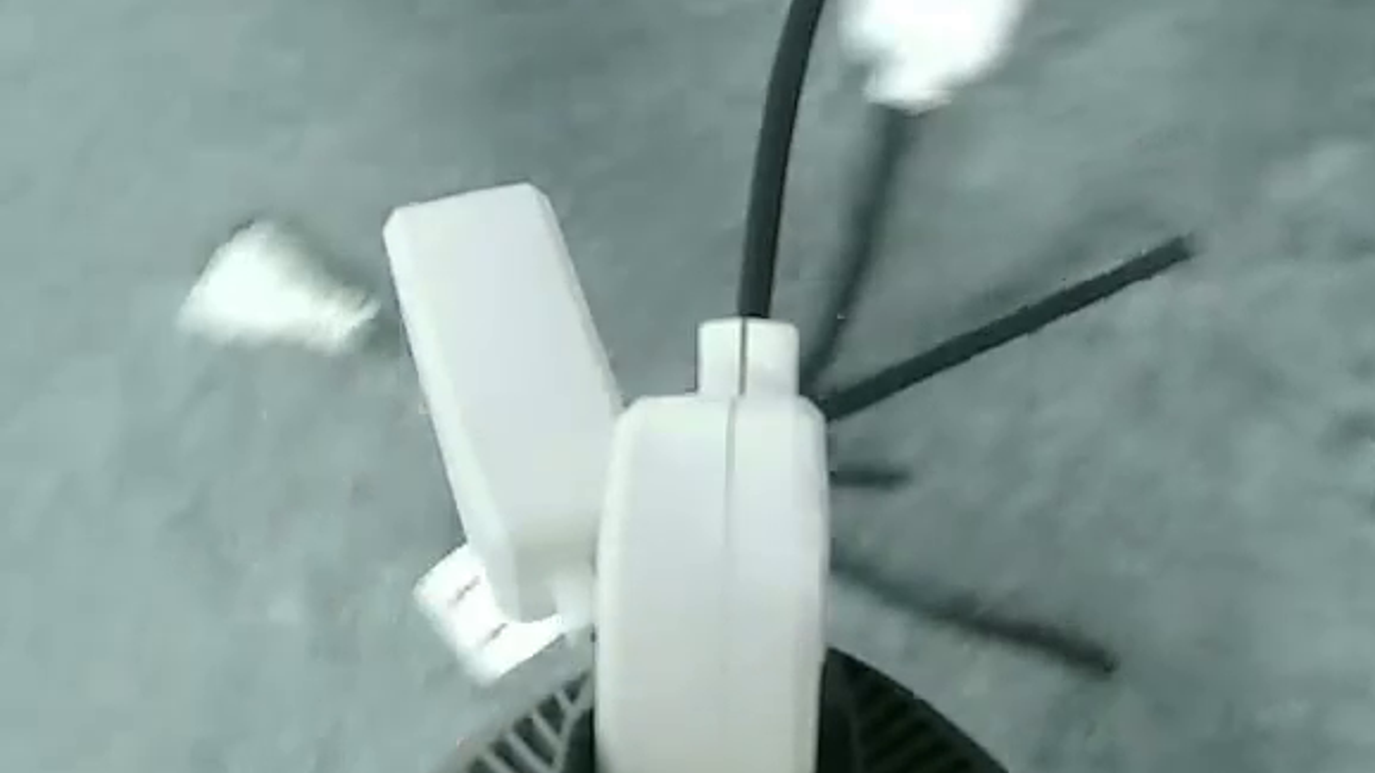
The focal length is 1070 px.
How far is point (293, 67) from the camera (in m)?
0.216
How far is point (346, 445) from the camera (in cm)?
24.1
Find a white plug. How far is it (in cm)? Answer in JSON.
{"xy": [933, 3], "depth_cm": 20.2}
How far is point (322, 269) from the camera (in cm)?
22.9
